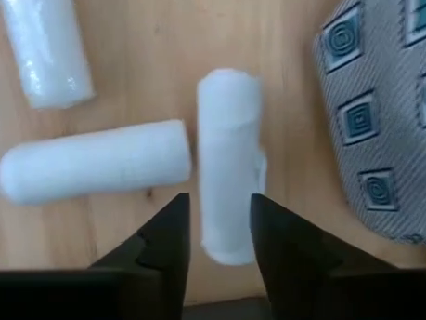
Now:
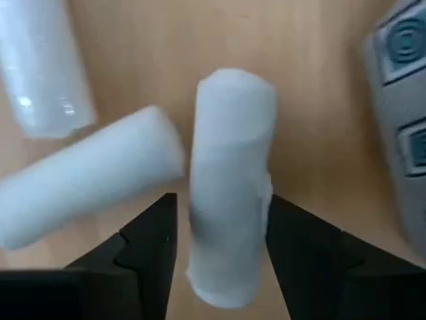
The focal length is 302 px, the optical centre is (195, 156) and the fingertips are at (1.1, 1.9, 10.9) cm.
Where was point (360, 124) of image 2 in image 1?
[310, 105]
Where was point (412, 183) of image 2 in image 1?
[348, 151]
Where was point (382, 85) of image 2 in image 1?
[326, 73]
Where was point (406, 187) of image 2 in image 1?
[344, 155]
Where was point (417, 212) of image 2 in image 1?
[352, 175]
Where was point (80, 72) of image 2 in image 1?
[82, 56]
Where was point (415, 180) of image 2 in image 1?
[350, 148]
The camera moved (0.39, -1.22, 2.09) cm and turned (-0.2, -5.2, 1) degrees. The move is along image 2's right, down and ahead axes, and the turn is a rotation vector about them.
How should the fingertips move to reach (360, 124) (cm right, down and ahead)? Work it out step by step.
Match in image 1: (310, 105)
Lens distortion: small
Corrected for the turn = (310, 105) rotated by (0.2, 5.2, -1) degrees = (342, 100)
Shift in y = 100 − 124 = -24 px
Pixels from centre = 100 − 156 = -56 px
Depth = (focal length × move down − pixels from centre × move ahead) / shift = (302 × (-1.22) − (-56) × 2.09) / (-24) = (-368.44 − (-117.04)) / (-24) = -251.4 / (-24) = 10.5 cm
Right of the camera = (x − centre x) × depth / focal length = (360 − 195) × 10.5 / 302 = 5.7 cm
Down from the camera = (y − centre y) × depth / focal length = (124 − 156) × 10.5 / 302 = -1.1 cm
From the fingertips = (right, down, depth) − fingertips = (5.7, -1.1, 10.5) − (1.1, 1.9, 10.9) = (4.6, -3.0, -0.4) cm
Between the fingers? no
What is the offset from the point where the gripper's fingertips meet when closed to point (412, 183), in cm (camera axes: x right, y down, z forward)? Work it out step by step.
Match in image 1: (348, 151)
Lens distortion: small
Corrected for the turn = (348, 151) rotated by (0.2, 5.2, -1) degrees = (384, 147)
Shift in y = 147 − 183 = -36 px
Pixels from centre = 147 − 156 = -9 px
Depth = (focal length × move down − pixels from centre × move ahead) / shift = (302 × (-1.22) − (-9) × 2.09) / (-36) = (-368.44 − (-18.81)) / (-36) = -349.63 / (-36) = 9.7 cm
Right of the camera = (x − centre x) × depth / focal length = (412 − 195) × 9.7 / 302 = 7.0 cm
Down from the camera = (y − centre y) × depth / focal length = (183 − 156) × 9.7 / 302 = 0.9 cm
From the fingertips = (right, down, depth) − fingertips = (7.0, 0.9, 9.7) − (1.1, 1.9, 10.9) = (5.9, -1.0, -1.2) cm
Between the fingers? no
